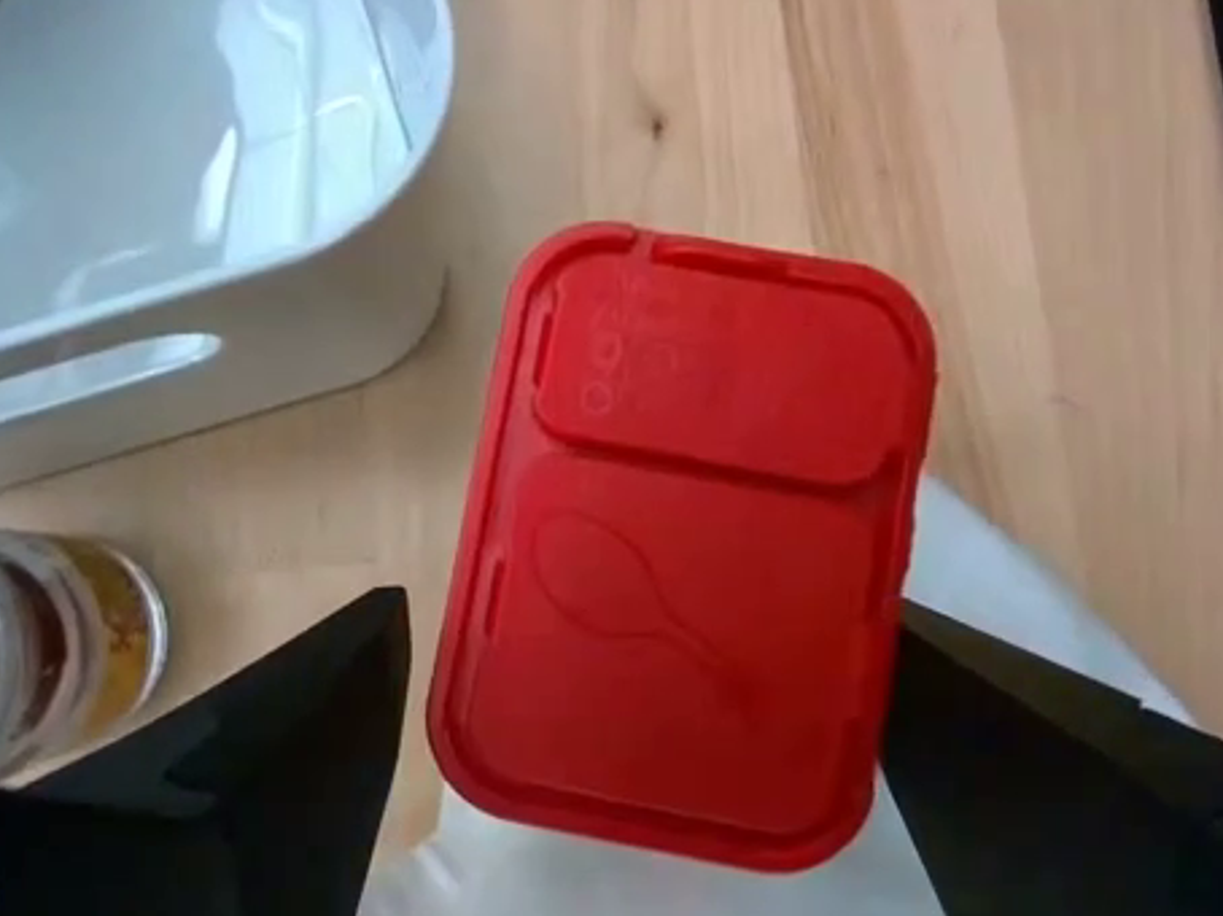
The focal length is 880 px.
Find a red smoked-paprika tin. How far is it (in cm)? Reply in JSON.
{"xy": [685, 526], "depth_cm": 8.1}
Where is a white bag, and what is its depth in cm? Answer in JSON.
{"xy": [467, 914], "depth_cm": 13.4}
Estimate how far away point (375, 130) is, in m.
0.178
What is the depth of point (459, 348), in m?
0.176
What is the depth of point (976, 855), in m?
0.079
